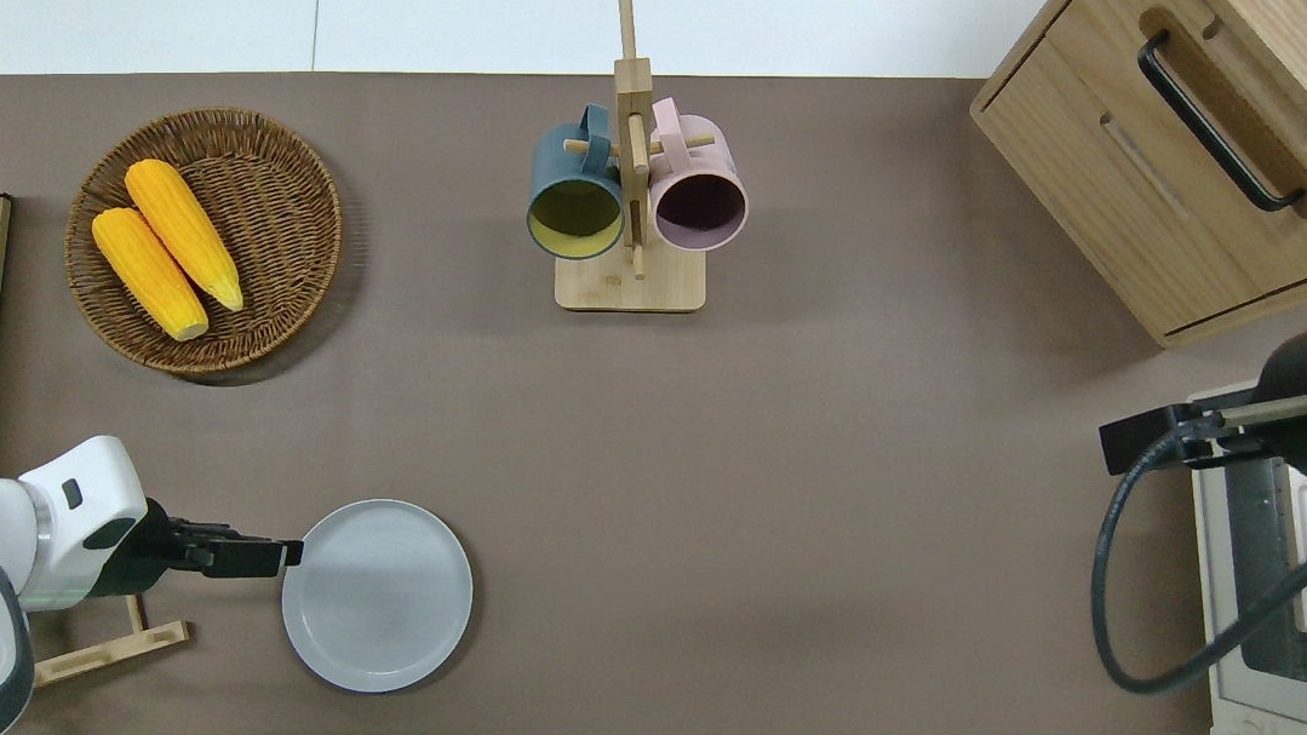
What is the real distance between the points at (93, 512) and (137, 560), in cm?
7.2
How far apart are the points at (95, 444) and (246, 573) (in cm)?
14.7
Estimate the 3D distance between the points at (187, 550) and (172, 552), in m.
0.01
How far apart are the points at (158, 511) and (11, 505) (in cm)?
10.5
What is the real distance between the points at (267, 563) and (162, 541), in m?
0.08
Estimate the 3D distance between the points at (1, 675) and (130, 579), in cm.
13.6
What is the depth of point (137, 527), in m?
0.60
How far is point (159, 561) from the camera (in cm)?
61.4
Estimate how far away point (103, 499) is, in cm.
54.3
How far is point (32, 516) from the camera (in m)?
0.53
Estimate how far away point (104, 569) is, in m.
0.58
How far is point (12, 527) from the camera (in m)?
0.52
